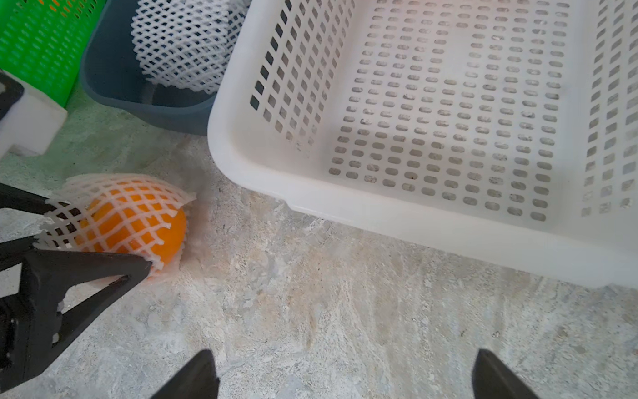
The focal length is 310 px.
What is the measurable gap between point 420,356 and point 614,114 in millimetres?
202

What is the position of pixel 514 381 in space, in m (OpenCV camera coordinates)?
(0.050, 0.043, 0.076)

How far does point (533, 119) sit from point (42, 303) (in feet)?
1.145

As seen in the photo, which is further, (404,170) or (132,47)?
(132,47)

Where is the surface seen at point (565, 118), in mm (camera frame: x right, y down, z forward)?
(194, -59, 225)

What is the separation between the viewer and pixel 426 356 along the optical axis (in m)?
0.218

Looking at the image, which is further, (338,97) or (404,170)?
(338,97)

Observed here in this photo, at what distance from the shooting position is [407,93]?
263 mm

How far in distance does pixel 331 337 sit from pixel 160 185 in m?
0.181

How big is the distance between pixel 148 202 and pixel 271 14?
162 mm

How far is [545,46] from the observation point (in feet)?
0.796

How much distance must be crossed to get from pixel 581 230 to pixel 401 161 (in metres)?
0.131

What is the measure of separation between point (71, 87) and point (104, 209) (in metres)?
0.223

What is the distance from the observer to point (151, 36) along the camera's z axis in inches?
11.83

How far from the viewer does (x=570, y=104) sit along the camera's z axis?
22.7 cm

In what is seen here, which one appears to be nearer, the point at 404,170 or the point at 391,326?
the point at 391,326

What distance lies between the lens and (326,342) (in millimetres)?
238

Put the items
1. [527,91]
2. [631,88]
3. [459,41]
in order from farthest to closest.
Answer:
1. [459,41]
2. [527,91]
3. [631,88]

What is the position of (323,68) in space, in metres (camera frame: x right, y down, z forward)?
(0.004, -0.103, 0.255)

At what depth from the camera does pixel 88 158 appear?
34.8 centimetres

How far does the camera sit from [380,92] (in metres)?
0.270

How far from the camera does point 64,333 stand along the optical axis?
209 mm

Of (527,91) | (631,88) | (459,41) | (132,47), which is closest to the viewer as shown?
(631,88)
